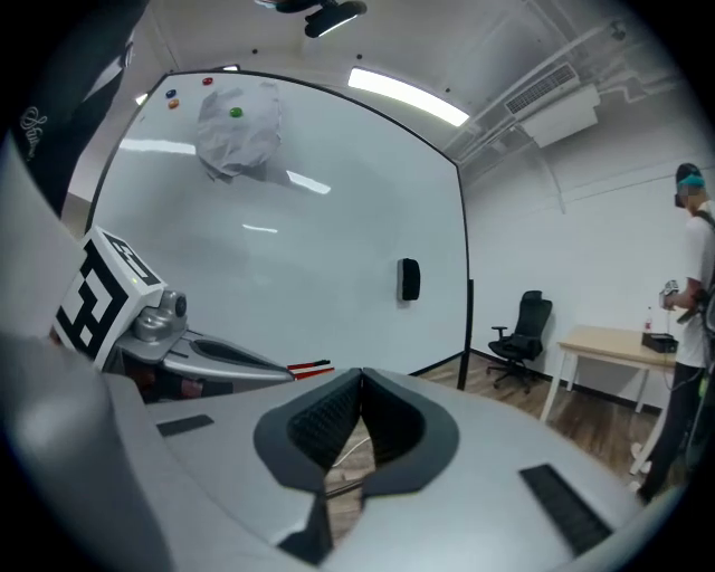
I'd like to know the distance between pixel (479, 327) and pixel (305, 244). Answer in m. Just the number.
2.93
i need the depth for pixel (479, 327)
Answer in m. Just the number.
2.33
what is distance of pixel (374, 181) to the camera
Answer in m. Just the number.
0.43
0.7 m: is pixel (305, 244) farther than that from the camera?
No.
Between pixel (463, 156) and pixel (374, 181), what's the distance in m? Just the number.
2.82
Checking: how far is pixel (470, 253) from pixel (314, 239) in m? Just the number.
2.98
